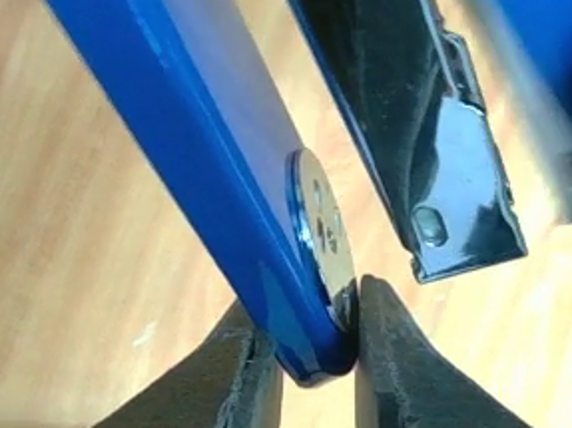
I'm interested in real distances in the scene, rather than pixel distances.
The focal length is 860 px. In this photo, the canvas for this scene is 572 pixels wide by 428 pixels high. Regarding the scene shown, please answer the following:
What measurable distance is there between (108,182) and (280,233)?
12.8cm

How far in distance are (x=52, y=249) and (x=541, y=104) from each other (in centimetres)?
15.4

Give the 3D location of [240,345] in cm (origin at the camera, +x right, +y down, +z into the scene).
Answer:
(-0.6, 1.6, 10.8)

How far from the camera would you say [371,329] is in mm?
115

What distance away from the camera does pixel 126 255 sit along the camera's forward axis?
227 millimetres

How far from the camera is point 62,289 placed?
0.727 ft

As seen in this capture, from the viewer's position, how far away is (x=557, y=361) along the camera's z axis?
27.9cm

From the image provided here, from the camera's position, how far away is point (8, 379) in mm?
218

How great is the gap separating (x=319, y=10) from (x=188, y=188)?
0.027 meters

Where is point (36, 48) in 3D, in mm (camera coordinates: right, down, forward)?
(-62, -41, 217)

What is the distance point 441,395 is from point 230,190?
32 mm

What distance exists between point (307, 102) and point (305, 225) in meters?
0.131

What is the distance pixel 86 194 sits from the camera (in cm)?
22.3

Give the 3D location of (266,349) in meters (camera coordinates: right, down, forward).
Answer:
(-0.002, 0.017, 0.110)

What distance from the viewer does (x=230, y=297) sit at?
0.781 ft

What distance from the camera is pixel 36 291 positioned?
0.219 m

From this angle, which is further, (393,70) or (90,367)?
(90,367)

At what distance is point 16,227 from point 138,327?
0.040 metres

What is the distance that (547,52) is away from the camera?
0.291 feet
